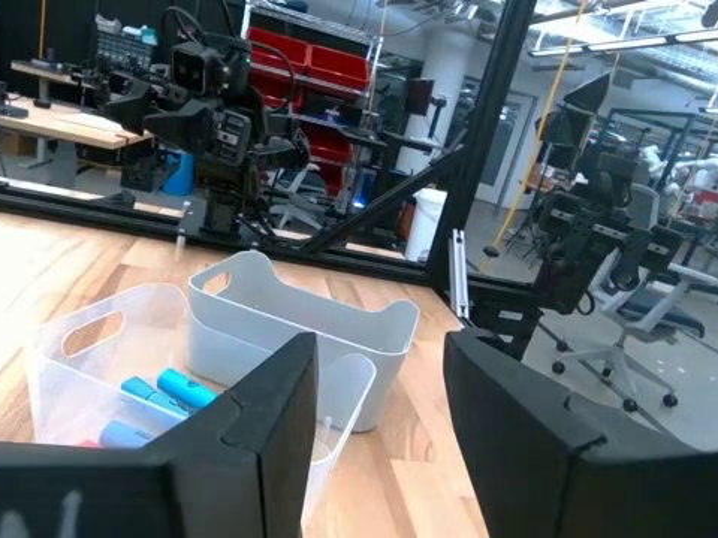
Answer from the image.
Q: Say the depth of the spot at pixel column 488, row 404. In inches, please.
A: roughly 3.3 inches
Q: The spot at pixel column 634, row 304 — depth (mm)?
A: roughly 2538 millimeters
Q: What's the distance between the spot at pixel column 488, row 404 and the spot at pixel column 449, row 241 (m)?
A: roughly 0.738 meters
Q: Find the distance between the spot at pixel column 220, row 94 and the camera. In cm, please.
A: roughly 58.2 centimeters
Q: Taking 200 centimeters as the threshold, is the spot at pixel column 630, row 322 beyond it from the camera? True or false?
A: true
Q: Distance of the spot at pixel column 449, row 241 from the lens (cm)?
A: roughly 80.7 centimeters
